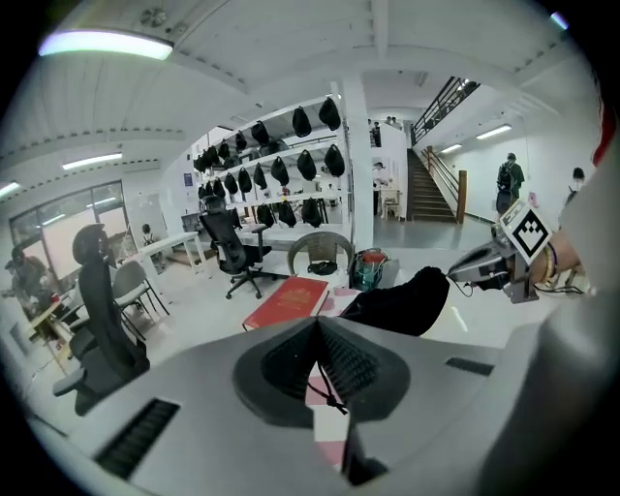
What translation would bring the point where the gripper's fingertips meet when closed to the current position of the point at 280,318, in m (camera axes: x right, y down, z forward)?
(-0.099, 0.145, 0.262)

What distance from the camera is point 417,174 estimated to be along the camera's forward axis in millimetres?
4029

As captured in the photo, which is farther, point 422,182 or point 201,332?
point 422,182

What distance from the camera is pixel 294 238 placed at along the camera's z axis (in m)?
1.463

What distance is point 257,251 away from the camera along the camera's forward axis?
1.669 m

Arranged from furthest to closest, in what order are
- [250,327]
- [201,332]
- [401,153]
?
1. [401,153]
2. [201,332]
3. [250,327]

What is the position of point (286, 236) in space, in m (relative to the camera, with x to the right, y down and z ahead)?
(-0.285, -0.099, 1.499)

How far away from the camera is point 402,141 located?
267.2 cm

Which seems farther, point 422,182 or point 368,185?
point 422,182

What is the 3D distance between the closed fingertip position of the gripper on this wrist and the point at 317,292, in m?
0.382

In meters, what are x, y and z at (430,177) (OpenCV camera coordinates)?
(3.826, -2.251, 3.760)

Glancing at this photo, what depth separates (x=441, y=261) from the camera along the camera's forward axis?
1.554 metres

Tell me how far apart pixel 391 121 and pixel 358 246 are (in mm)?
7608

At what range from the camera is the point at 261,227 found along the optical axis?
153.9 cm

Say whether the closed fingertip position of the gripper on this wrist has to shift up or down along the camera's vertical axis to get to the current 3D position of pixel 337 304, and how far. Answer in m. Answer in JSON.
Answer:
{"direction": "down", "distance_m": 0.149}

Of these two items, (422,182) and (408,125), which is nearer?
(422,182)

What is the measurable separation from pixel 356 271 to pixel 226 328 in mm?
1406

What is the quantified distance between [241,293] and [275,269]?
0.507m

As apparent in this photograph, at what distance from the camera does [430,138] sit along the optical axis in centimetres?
352.2

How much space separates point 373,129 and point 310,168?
713.0 centimetres

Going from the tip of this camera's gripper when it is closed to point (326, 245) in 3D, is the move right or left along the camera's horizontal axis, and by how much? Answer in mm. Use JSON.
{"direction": "right", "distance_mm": 112}

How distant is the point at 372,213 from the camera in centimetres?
163.9

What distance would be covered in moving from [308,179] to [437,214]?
3.498 meters

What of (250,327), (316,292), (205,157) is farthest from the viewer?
(205,157)

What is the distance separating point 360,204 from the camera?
1.594 metres

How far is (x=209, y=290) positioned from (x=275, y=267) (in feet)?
3.231

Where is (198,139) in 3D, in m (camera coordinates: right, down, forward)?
(-2.384, -2.220, 2.123)
